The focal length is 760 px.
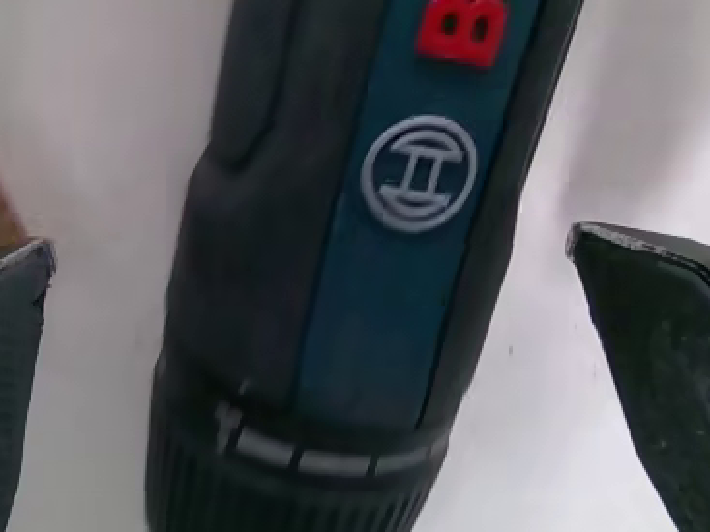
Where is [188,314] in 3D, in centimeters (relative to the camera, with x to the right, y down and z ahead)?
(-2.1, 0.6, 9.2)

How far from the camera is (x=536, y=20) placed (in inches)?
3.04

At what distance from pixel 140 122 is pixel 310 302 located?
0.121ft

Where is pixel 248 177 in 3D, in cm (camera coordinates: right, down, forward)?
(-1.2, -1.0, 8.4)

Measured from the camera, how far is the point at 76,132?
0.329 feet

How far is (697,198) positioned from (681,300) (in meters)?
0.04

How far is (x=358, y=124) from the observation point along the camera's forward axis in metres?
0.08

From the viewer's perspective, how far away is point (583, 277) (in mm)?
107

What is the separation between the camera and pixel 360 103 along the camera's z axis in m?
0.08

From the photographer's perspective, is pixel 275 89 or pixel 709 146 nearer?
pixel 275 89

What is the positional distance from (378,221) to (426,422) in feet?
0.09

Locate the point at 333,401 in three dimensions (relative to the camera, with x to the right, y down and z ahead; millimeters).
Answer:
(-3, 15, 88)

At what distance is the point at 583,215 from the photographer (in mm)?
112

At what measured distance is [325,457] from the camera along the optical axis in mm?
91

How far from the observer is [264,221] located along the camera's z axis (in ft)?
0.28

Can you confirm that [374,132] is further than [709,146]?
No

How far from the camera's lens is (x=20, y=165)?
103mm

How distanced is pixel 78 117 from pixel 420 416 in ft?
0.20
